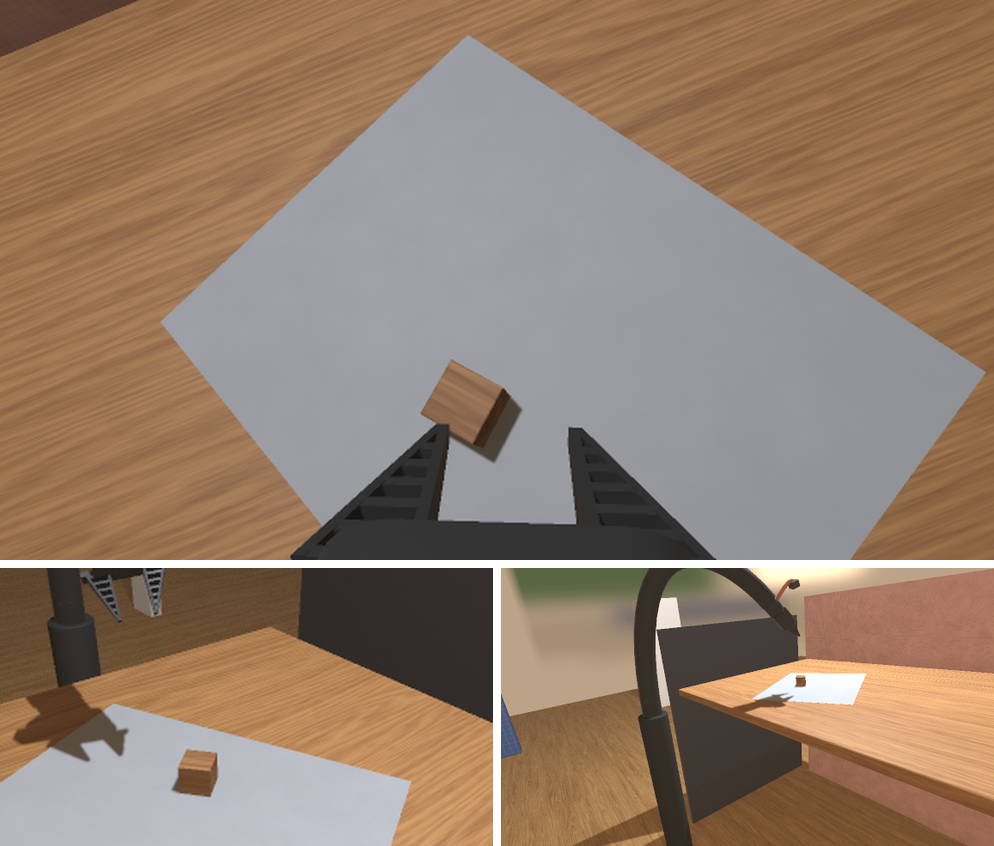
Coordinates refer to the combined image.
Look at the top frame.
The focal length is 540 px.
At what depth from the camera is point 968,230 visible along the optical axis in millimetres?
350

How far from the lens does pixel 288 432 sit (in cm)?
37.1

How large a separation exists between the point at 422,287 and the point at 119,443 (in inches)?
9.55

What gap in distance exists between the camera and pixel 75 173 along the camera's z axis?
482mm

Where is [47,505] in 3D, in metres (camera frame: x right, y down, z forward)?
(-0.316, 0.158, 0.379)

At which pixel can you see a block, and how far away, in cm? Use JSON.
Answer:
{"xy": [466, 402], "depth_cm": 32.2}

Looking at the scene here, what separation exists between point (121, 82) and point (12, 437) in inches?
12.81

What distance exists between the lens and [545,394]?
1.161ft

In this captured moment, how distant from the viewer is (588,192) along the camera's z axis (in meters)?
0.400

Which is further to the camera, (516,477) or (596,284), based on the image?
(596,284)

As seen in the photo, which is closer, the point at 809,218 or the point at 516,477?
the point at 516,477

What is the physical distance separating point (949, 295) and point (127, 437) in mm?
561

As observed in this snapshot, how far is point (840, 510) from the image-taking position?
0.307 meters

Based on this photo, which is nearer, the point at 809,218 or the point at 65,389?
the point at 809,218

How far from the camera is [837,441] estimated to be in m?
0.319

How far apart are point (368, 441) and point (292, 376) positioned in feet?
0.251

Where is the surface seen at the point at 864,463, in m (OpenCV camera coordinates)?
(0.214, 0.106, 0.313)

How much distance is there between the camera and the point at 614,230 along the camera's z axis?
0.387m
